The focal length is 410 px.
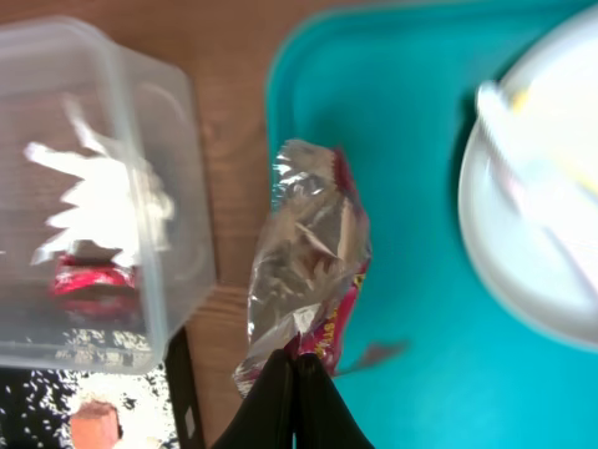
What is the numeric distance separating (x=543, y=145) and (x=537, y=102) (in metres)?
0.02

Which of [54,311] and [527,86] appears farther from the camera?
[54,311]

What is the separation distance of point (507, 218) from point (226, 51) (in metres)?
0.20

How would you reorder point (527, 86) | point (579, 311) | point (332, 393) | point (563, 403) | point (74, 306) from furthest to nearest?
1. point (74, 306)
2. point (563, 403)
3. point (579, 311)
4. point (527, 86)
5. point (332, 393)

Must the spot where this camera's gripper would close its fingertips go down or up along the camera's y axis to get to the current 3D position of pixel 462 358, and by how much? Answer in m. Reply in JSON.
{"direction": "down", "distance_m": 0.057}

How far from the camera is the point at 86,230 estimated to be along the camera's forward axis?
271mm

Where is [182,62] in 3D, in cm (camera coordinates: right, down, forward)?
(-8.0, -11.0, 27.5)

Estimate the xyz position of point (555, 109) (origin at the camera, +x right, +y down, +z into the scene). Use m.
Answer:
(0.138, -0.062, 0.218)

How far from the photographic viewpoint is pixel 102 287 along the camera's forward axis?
1.074 feet

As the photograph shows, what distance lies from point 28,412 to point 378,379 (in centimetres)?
35.2

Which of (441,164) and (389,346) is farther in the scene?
(389,346)

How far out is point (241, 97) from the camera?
0.27 metres

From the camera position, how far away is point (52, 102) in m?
0.31

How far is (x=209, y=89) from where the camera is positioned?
10.80 inches

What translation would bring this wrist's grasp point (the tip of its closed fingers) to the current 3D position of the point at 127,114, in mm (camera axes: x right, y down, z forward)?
(-78, -85, 93)

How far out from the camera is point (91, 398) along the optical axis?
1.213ft

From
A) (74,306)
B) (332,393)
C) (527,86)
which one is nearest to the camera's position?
(332,393)

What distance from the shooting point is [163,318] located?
0.21 m

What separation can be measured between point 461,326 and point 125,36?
0.30 meters

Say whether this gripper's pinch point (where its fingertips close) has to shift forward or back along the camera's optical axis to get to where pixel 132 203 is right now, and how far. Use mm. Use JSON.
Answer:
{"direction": "forward", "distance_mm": 98}

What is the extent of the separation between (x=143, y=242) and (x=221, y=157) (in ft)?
0.34

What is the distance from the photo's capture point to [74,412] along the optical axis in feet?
1.25

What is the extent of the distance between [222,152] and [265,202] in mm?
46

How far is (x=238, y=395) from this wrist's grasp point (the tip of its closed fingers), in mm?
266

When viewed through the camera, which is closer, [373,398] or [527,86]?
[527,86]

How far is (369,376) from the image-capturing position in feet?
0.97

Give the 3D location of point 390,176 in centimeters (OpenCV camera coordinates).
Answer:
(5.8, -3.0, 25.6)
